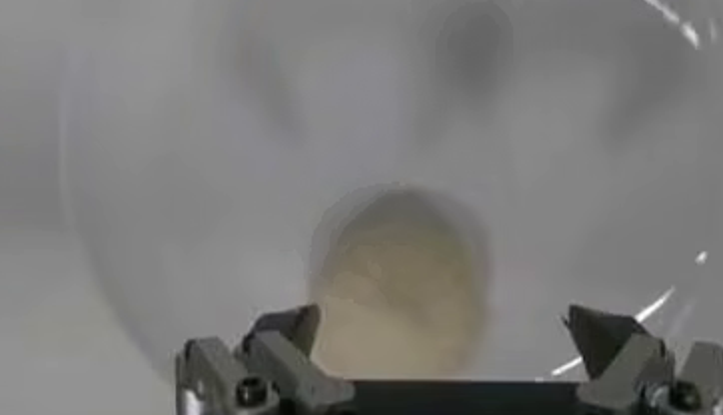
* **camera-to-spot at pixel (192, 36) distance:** 31.2 centimeters
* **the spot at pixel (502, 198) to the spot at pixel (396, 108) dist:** 6.8 centimeters
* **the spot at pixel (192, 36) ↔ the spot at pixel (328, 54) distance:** 6.4 centimeters
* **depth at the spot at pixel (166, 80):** 31.3 centimeters
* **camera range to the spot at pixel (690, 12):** 31.1 centimeters
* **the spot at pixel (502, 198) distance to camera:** 32.0 centimeters
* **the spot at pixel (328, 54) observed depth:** 31.7 centimeters
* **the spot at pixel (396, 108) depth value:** 31.8 centimeters
